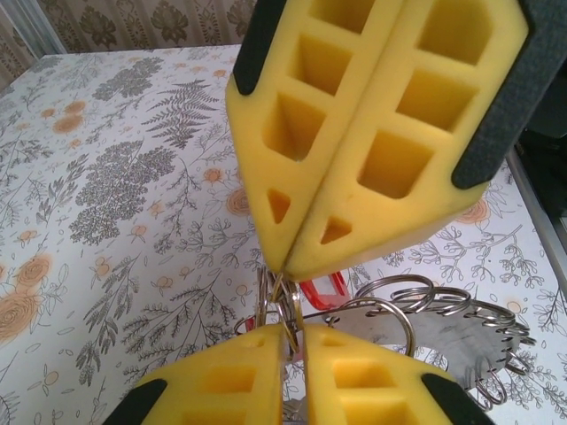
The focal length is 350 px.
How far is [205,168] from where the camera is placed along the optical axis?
37.7cm

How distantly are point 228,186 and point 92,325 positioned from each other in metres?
0.172

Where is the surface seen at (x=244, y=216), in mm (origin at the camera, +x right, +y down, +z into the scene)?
(-39, 3, 328)

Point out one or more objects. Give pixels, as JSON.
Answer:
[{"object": "flat silver-grey keyring", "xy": [452, 332]}, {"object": "thin wire split ring", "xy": [285, 297]}]

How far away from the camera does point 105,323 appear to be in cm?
27.1

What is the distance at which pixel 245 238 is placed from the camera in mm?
311

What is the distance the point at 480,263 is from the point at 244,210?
20.8cm

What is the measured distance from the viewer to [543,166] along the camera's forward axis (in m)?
0.326

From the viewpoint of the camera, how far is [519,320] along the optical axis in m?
0.240

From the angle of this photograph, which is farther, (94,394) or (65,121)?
(65,121)

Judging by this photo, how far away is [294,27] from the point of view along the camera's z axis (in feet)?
0.207

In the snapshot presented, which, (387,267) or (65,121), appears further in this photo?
(65,121)

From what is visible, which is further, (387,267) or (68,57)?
(68,57)

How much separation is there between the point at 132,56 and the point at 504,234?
23.97 inches

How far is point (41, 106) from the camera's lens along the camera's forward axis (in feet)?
1.660

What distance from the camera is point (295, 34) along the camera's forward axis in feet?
0.207

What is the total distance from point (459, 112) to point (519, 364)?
23.3 centimetres

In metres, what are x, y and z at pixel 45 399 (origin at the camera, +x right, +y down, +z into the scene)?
(-0.168, 0.130, 0.238)
